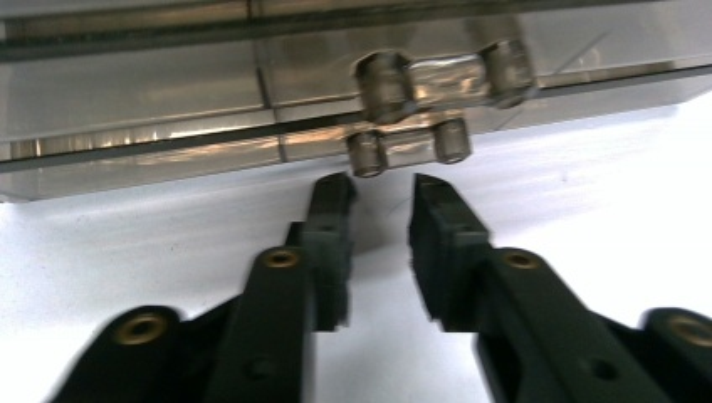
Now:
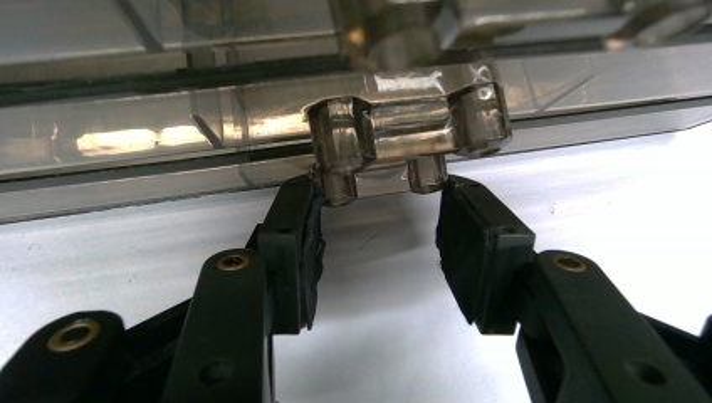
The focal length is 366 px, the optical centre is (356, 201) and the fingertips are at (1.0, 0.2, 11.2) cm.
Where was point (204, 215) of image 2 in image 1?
[239, 190]
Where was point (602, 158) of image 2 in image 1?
[609, 131]
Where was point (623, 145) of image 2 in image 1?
[630, 117]
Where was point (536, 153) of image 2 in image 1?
[548, 126]
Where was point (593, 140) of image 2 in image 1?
[602, 112]
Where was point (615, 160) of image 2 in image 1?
[622, 132]
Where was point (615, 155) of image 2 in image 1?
[622, 128]
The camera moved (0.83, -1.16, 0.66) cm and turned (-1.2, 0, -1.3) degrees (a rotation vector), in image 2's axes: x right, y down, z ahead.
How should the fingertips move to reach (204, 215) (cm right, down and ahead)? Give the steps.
In image 1: (239, 190)
Lens distortion: small
Corrected for the turn = (239, 190) rotated by (1.2, 0, 1.3) degrees = (239, 180)
Disparity in x = 239 - 204 = 35 px
Pixels from centre = 239 - 356 = -117 px
Depth = (focal length * move right - pixels from centre * move ahead) / disparity = (366 * 0.83 - (-117) * 0.66) / 35 = (303.78 - (-77.22)) / 35 = 381 / 35 = 10.9 cm
Right of the camera = (x - centre x) * depth / focal length = (204 - 356) * 10.9 / 366 = -4.5 cm
Down from the camera = (y - centre y) * depth / focal length = (215 - 201) * 10.9 / 366 = 0.4 cm
From the fingertips = (right, down, depth) - fingertips = (-4.5, 0.4, 10.9) - (1.0, 0.2, 11.2) = (-5.5, 0.2, -0.3) cm
Would the fingertips close on that exact spot? no
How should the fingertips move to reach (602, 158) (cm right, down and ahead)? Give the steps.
In image 1: (609, 131)
Lens distortion: small
Corrected for the turn = (609, 131) rotated by (1.2, 0, 1.3) degrees = (612, 129)
Disparity in y = 129 - 158 = -29 px
Pixels from centre = 129 - 201 = -72 px
Depth = (focal length * move down - pixels from centre * move ahead) / disparity = (366 * (-1.16) - (-72) * 0.66) / (-29) = (-424.56 - (-47.52)) / (-29) = -377.04 / (-29) = 13.0 cm
Right of the camera = (x - centre x) * depth / focal length = (602 - 356) * 13.0 / 366 = 8.7 cm
Down from the camera = (y - centre y) * depth / focal length = (158 - 201) * 13.0 / 366 = -1.5 cm
From the fingertips = (right, down, depth) - fingertips = (8.7, -1.5, 13.0) - (1.0, 0.2, 11.2) = (7.7, -1.7, 1.8) cm
Would the fingertips close on that exact spot? no
